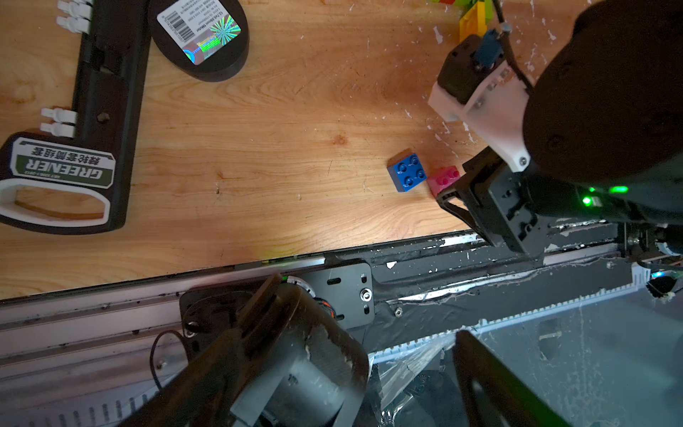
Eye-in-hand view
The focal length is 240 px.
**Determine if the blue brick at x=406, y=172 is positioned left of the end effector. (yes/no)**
No.

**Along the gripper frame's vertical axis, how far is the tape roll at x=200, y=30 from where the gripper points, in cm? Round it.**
The TCP, moving up or down in the gripper's frame to center on the tape roll at x=200, y=30, needs to go 12cm up.

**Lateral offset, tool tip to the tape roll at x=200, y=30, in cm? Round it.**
Laterally, the tape roll at x=200, y=30 lies away from the gripper tips by 13cm to the left.

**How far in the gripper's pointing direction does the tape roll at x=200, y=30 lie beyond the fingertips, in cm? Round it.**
In the gripper's forward direction, the gap from the tips to the tape roll at x=200, y=30 measures 20cm.

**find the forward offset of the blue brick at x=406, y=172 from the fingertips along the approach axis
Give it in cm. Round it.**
In the pointing direction, the distance still to close between the jaws and the blue brick at x=406, y=172 is 19cm.

